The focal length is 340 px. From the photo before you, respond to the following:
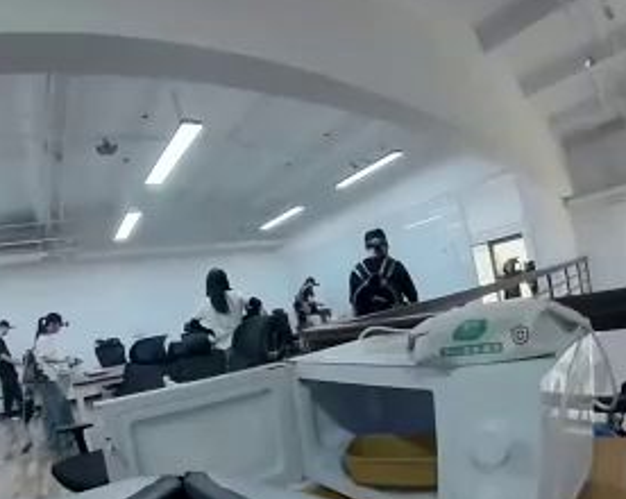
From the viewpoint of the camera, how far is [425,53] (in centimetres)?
274.7

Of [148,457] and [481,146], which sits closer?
[148,457]

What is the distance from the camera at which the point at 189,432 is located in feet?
1.613

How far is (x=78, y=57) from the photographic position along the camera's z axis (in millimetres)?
1016

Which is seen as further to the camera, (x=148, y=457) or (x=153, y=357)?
(x=153, y=357)

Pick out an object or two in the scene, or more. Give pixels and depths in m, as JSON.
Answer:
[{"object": "container", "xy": [391, 461], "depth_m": 0.479}]

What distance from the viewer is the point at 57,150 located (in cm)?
318.4

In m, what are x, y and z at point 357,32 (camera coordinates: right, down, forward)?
(0.337, -1.330, 2.090)

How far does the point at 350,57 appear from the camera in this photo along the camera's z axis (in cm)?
191.6

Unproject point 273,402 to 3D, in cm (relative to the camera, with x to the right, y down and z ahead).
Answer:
(-6.2, 28.0, 59.4)

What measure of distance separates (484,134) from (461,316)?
3.162 metres

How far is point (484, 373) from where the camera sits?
1.185ft

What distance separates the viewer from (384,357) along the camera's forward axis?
1.676ft

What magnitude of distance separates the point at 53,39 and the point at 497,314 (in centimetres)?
141.8

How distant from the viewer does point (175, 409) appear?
0.486m

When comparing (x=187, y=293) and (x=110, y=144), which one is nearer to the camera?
(x=110, y=144)

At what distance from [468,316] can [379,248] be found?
2382mm

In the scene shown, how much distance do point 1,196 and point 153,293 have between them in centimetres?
289.2
